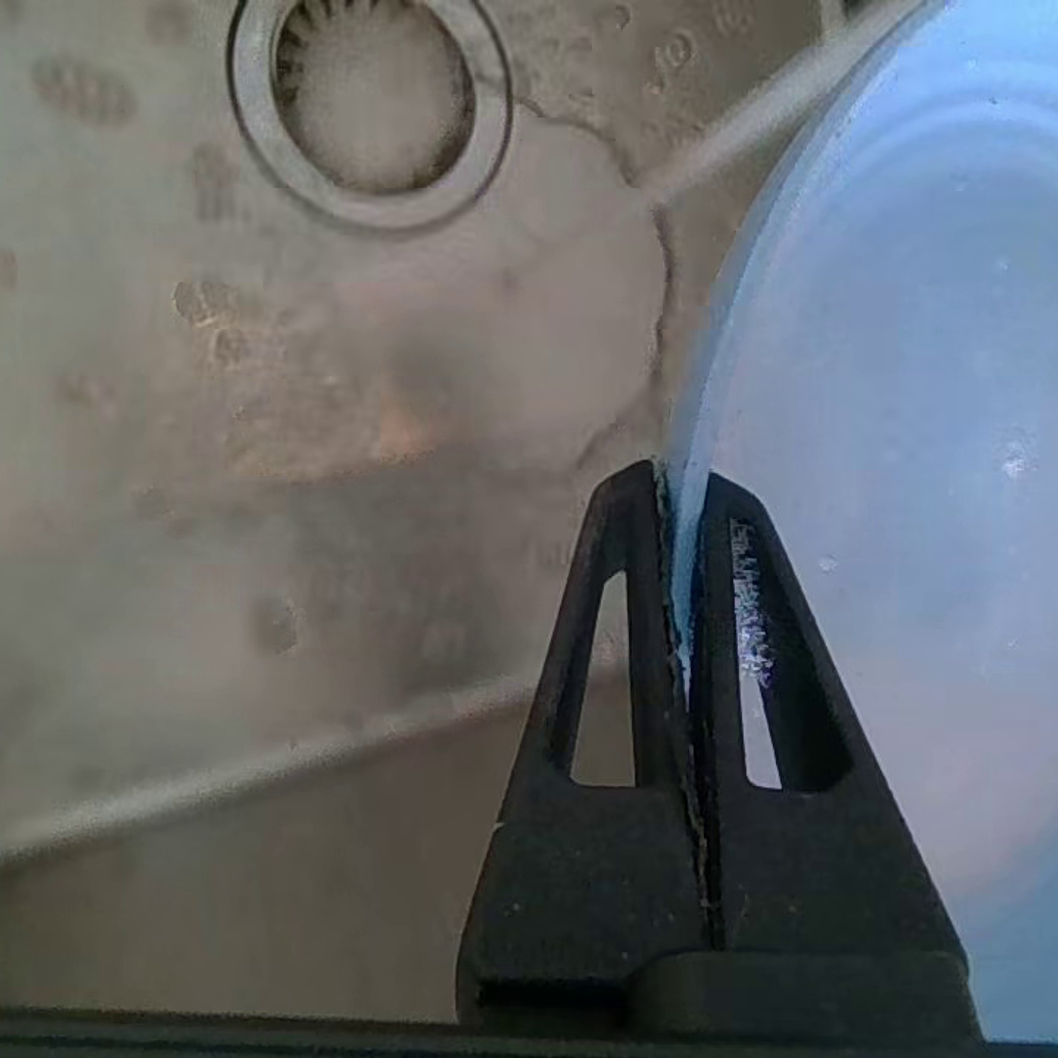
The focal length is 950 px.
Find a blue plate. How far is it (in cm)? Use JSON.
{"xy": [1021, 365], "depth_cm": 18.1}
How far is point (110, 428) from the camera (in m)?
0.347
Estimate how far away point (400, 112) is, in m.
0.381
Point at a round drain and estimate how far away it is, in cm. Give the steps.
Position in the image: (369, 83)
Opposite edges: (238, 114), (509, 114)
Span in the image = 509 - 238 = 271 px
Actual span ≈ 10.9 cm
Depth = focal length · actual span / span in the image = 950 · 10.9 / 271 = 38.2 cm
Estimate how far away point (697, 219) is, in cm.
44.2
